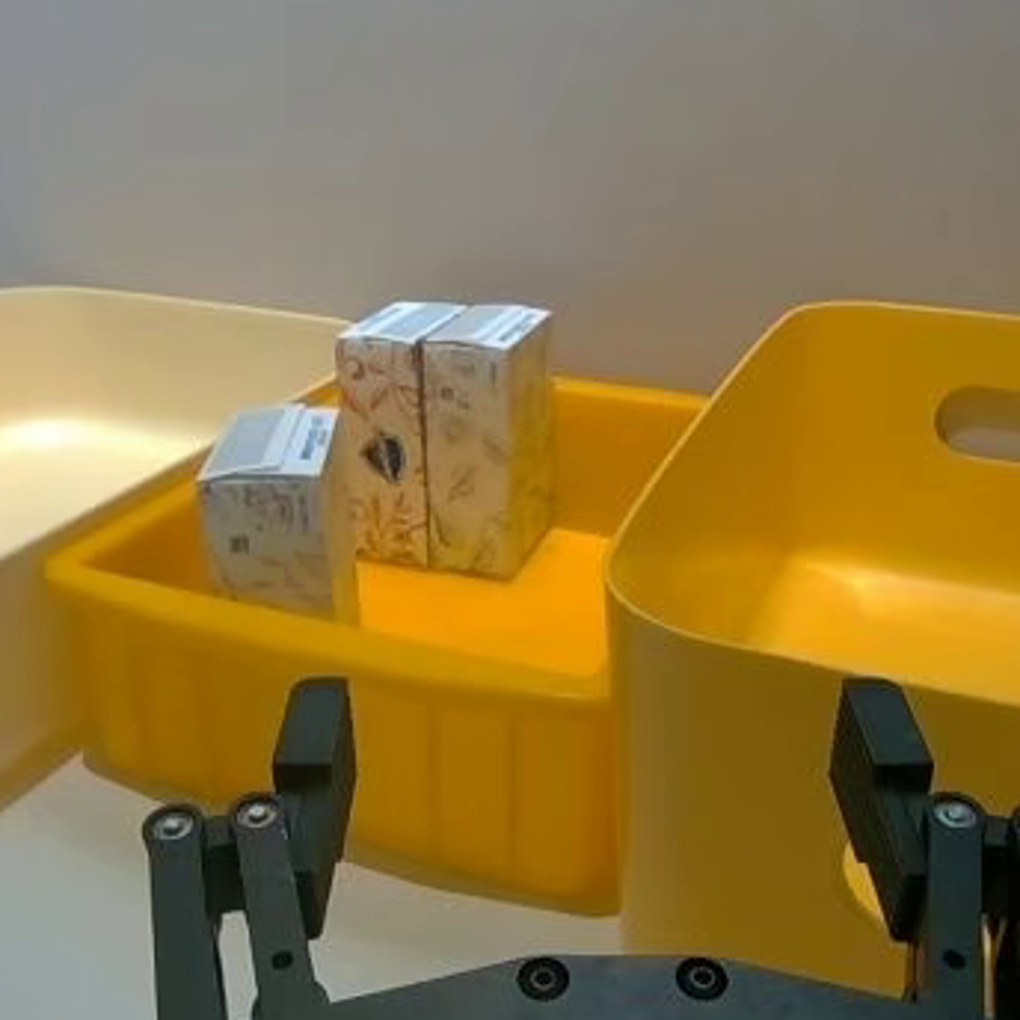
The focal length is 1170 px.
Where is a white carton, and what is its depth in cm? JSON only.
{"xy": [484, 363], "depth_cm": 43.7}
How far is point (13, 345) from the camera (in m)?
0.62
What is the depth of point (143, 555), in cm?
36.4
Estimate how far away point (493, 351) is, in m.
0.43
